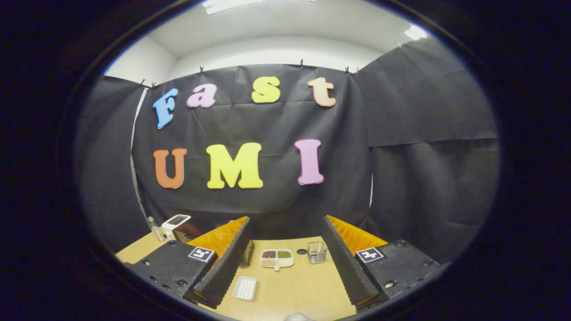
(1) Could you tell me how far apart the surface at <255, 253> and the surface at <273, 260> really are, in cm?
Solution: ~11.9 centimetres
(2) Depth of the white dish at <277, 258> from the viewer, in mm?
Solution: ~528 millimetres
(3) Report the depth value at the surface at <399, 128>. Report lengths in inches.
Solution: ~23.8 inches
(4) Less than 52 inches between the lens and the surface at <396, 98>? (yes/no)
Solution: yes
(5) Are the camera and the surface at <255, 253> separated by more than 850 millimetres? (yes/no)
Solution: no
